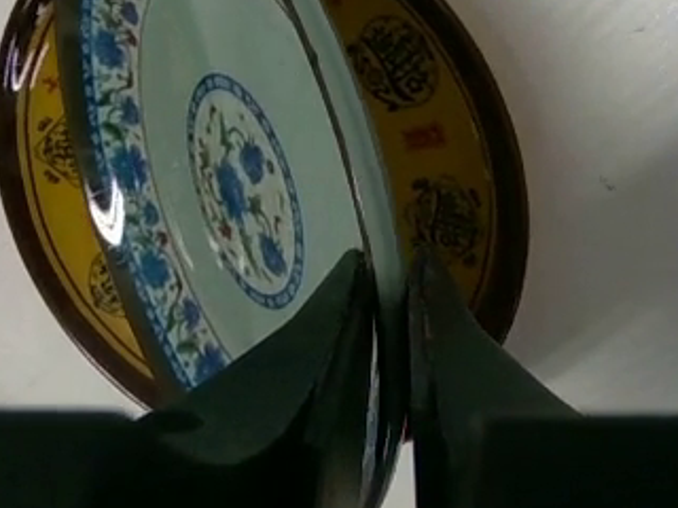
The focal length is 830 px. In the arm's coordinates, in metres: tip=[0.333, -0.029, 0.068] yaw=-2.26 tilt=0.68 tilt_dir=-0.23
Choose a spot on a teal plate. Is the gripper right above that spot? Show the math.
Teal plate: at (202, 166)
Going straight down, the gripper lands at: (464, 206)
Error right in the picture ≈ -0.067 m
Error up in the picture ≈ 0.003 m
Picture right, in the arm's axes = (cos(yaw), sin(yaw)) = (cos(-2.26), sin(-2.26)) = (-0.636, -0.772)
Picture up, in the arm's axes = (-sin(yaw), cos(yaw)) = (0.772, -0.636)
Move = error right × picture right + error up × picture up = -0.067 × (-0.636, -0.772) + 0.003 × (0.772, -0.636) = (0.045, 0.050) m
Goal = tip + move = (0.333, -0.029) + (0.045, 0.050) = (0.378, 0.021) m
Length of the move = √(0.045² + 0.050²) = 0.067 m
Lined up (within 0.02 m)? 0.067 ≥ 0.02, so no
